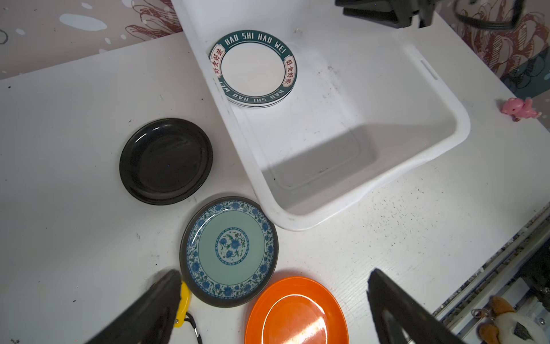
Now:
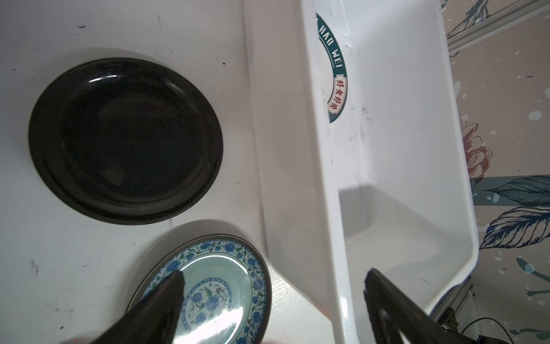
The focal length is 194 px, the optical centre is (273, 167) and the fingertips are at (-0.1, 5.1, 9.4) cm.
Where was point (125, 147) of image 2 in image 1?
[160, 166]
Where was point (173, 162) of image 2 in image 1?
[186, 165]
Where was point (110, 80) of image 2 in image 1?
[144, 137]
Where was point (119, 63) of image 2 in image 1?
[144, 127]
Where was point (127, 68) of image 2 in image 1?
[148, 128]
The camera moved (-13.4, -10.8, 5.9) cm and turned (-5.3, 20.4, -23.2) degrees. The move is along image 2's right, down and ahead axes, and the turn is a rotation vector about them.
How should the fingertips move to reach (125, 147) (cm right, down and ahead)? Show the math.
Same point in image 1: (160, 166)
Lens distortion: small
With the camera's turn undone = (160, 166) rotated by (5.3, -20.4, 23.2) degrees = (54, 66)
Disparity in y = 66 - 147 = -81 px
Pixels from centre = 66 - 167 = -101 px
Depth = (focal length × move down - pixels from centre × move ahead) / disparity = (194 × (-10.8) - (-101) × 5.9) / (-81) = (-2095.2 - (-595.9)) / (-81) = -1499.3 / (-81) = 18.5 cm
Right of the camera = (x - centre x) × depth / focal length = (125 - 273) × 18.5 / 194 = -14.1 cm
Down from the camera = (y - centre y) × depth / focal length = (147 - 167) × 18.5 / 194 = -1.9 cm
From the fingertips = (right, down, depth) - fingertips = (-14.1, -1.9, 18.5) - (-0.1, 5.1, 9.4) = (-14.0, -7.0, 9.1) cm
Is that point where the fingertips would close? no
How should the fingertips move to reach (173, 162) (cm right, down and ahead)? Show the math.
Same point in image 1: (186, 165)
Lens distortion: small
With the camera's turn undone = (186, 165) rotated by (5.3, -20.4, 23.2) degrees = (97, 83)
Disparity in y = 83 - 162 = -79 px
Pixels from centre = 83 - 167 = -84 px
Depth = (focal length × move down - pixels from centre × move ahead) / disparity = (194 × (-10.8) - (-84) × 5.9) / (-79) = (-2095.2 - (-495.6)) / (-79) = -1599.6 / (-79) = 20.2 cm
Right of the camera = (x - centre x) × depth / focal length = (173 - 273) × 20.2 / 194 = -10.4 cm
Down from the camera = (y - centre y) × depth / focal length = (162 - 167) × 20.2 / 194 = -0.5 cm
From the fingertips = (right, down, depth) - fingertips = (-10.4, -0.5, 20.2) - (-0.1, 5.1, 9.4) = (-10.3, -5.6, 10.8) cm
Is that point where the fingertips would close? no
